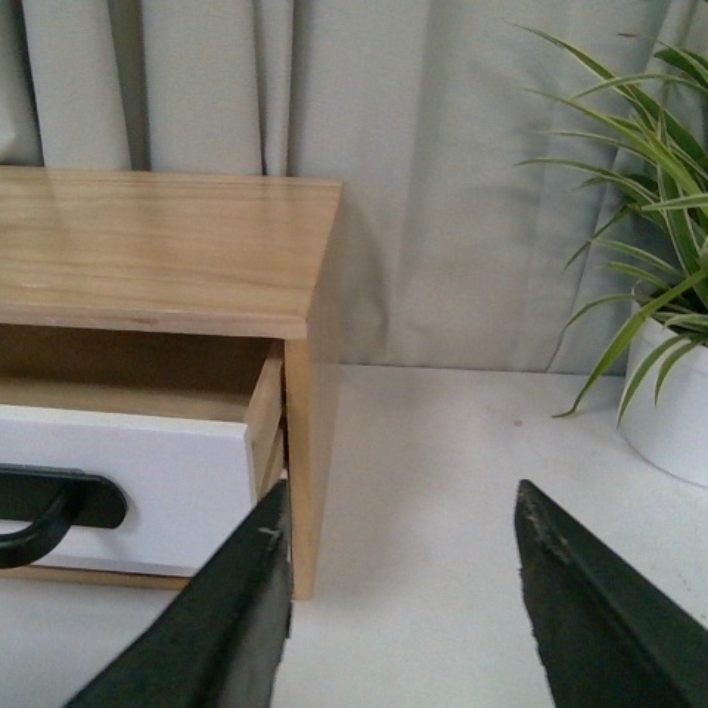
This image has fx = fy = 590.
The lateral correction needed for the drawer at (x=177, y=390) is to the left.
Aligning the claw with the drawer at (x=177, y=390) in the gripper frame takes 11.2cm to the left and 12.7cm down.
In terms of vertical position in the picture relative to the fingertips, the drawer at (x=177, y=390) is further up.
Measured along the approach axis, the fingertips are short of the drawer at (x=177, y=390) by 22.9cm.
